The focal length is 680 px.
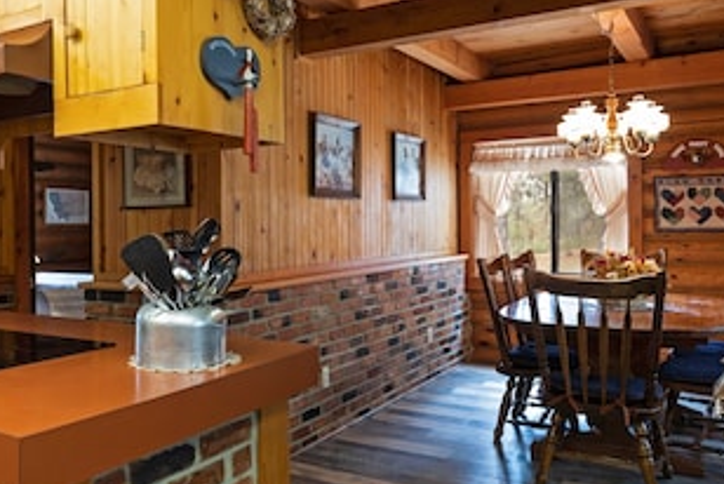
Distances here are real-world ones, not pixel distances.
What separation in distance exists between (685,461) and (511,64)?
345cm

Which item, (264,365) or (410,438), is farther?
(410,438)

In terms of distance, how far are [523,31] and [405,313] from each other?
2206 mm

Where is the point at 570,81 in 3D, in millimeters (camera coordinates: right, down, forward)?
(1525, -1232, 5496)

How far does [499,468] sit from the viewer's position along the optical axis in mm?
3523

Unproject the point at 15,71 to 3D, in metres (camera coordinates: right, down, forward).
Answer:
(-0.82, -0.41, 1.50)

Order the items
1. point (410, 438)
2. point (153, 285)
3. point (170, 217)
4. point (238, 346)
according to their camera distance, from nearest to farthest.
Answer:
point (153, 285) < point (238, 346) < point (170, 217) < point (410, 438)

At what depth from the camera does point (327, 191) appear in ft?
13.7

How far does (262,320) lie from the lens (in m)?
3.36

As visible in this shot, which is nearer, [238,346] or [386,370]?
[238,346]

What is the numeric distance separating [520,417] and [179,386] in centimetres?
322

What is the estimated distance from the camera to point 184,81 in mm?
1555

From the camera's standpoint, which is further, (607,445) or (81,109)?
(607,445)

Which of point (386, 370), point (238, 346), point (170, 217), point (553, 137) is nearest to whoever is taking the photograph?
point (238, 346)

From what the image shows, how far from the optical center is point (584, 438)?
11.3ft

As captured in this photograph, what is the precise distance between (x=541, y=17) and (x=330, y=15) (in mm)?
1104

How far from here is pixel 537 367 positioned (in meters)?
3.56

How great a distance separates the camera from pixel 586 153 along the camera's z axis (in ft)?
18.6

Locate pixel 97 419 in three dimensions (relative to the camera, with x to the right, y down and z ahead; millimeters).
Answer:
(-451, 301, 1101)

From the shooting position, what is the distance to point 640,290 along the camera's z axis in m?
2.91

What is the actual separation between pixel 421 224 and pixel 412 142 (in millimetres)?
684

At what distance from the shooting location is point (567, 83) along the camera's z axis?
550 cm

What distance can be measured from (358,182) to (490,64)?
2.06 m
